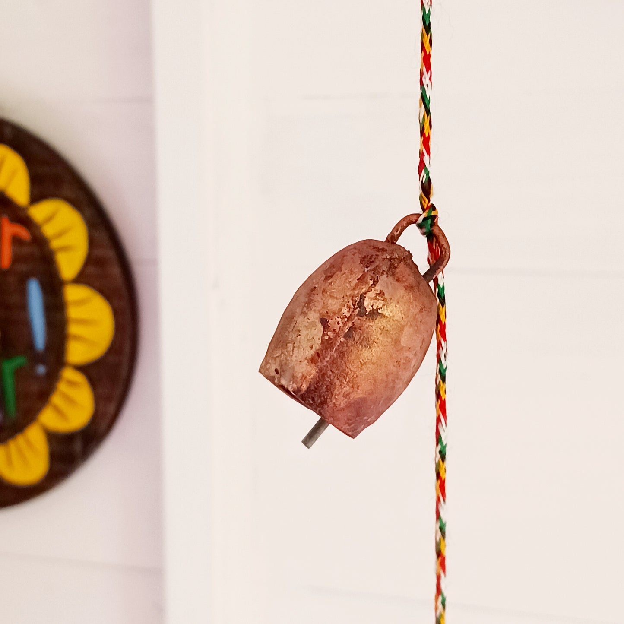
3D dist the copper coloured bell seen at (355, 332) to the spot at pixel (198, 87) (metres) = 0.160
distance the spot at pixel (607, 413) to the spot at pixel (549, 426) (metres) = 0.025
the spot at pixel (549, 426) or the copper coloured bell seen at (355, 332) farther away = spot at pixel (549, 426)
the spot at pixel (423, 324) camera depth (metres) = 0.277
distance from camera to the spot at pixel (607, 413) (metres) = 0.394
depth at the spot at pixel (198, 87) (metres) = 0.386
